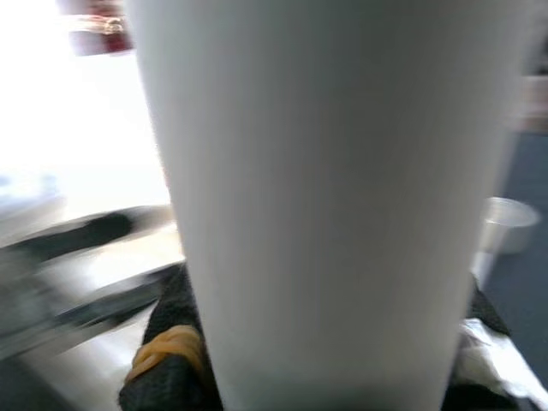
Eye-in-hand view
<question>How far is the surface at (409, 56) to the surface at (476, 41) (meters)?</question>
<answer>It comes to 0.008 m.</answer>
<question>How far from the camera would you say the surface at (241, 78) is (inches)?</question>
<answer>1.6 in or so.</answer>
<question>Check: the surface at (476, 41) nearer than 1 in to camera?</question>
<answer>No.</answer>
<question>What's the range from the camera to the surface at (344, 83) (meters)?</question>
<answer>Depth: 0.038 m.</answer>
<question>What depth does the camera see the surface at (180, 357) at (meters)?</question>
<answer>The surface at (180, 357) sits about 0.062 m away.</answer>
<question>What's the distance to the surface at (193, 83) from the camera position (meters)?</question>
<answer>Maybe 0.043 m.</answer>
